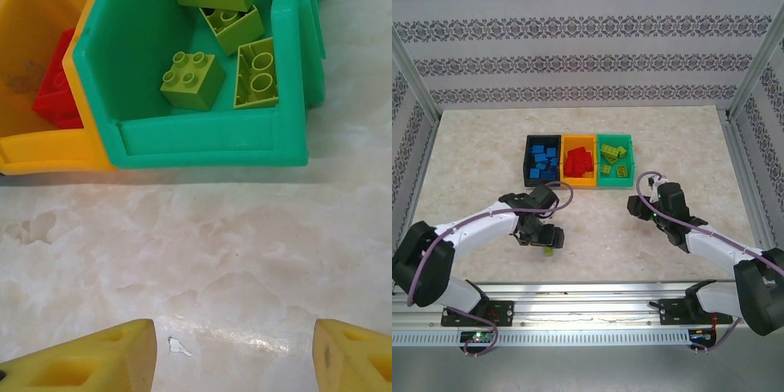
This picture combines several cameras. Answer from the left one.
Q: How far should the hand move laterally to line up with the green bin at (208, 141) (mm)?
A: 13 millimeters left
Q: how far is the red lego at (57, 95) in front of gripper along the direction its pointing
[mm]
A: About 173 millimeters
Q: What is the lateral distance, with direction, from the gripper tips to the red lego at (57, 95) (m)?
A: 0.121 meters left
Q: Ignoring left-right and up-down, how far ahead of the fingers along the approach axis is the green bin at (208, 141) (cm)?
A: About 10.5 centimeters
